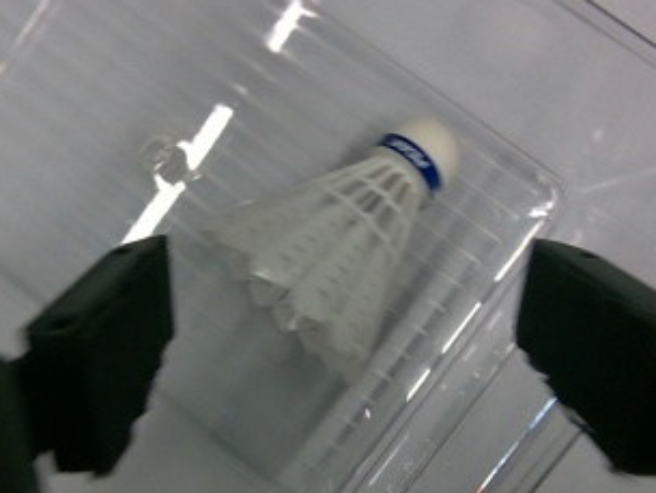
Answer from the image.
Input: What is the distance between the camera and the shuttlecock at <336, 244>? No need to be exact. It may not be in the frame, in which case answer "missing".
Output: 13 centimeters
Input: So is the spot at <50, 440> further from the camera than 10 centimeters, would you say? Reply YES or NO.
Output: NO
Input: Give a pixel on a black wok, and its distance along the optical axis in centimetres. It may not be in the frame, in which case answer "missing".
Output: missing
